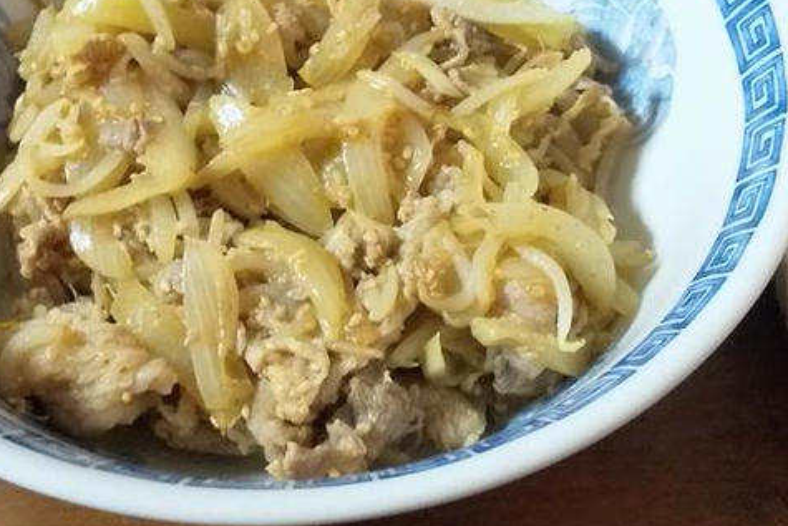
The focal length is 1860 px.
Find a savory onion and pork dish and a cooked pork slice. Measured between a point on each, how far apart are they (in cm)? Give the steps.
Savory onion and pork dish: pixel (307, 199), depth ≈ 39.3 cm
Cooked pork slice: pixel (80, 370), depth ≈ 36.7 cm
Offset across the image ≈ 5.4 cm
Depth offset = 39.3 - 36.7 = 2.6 cm
Distance = sqrt(offset across the image^2 + depth offset^2) = sqrt(5.4^2 + 2.6^2) = 6.0 cm
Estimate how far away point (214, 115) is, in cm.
40.3
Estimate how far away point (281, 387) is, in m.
0.36
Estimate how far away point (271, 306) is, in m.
0.38
